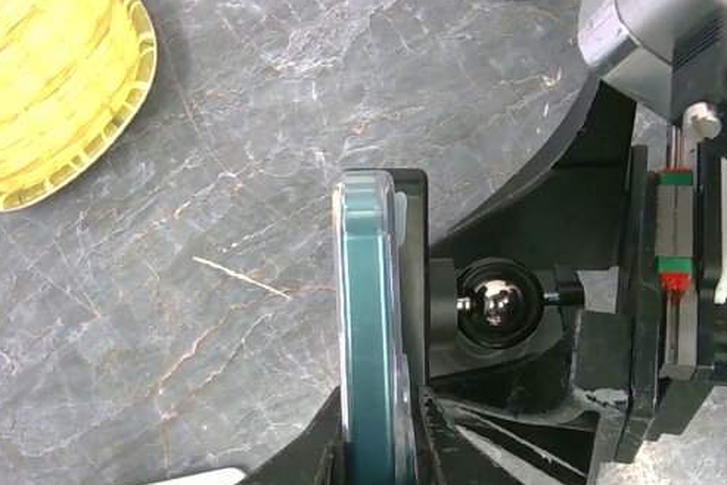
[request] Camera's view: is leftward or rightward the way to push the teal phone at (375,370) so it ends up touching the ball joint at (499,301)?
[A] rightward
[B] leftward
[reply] A
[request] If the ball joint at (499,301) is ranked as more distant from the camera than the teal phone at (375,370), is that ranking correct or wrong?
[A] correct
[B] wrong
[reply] A
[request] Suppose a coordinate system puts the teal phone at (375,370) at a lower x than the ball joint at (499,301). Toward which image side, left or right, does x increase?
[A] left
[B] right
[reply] B
